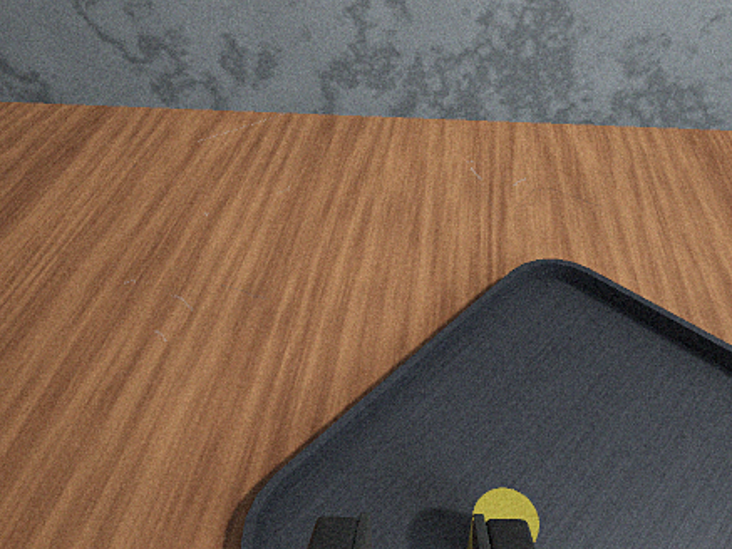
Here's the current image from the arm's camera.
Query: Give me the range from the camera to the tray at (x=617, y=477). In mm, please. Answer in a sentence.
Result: The tray at (x=617, y=477) appears at a camera distance of 161 millimetres.
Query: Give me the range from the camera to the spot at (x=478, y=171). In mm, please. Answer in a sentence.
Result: The spot at (x=478, y=171) appears at a camera distance of 288 millimetres.
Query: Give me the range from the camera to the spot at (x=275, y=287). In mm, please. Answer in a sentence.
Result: The spot at (x=275, y=287) appears at a camera distance of 239 millimetres.
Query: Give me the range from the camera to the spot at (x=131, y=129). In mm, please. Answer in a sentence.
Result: The spot at (x=131, y=129) appears at a camera distance of 343 millimetres.
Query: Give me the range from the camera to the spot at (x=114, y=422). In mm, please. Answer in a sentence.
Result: The spot at (x=114, y=422) appears at a camera distance of 198 millimetres.
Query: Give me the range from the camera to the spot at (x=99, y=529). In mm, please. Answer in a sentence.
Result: The spot at (x=99, y=529) appears at a camera distance of 171 millimetres.
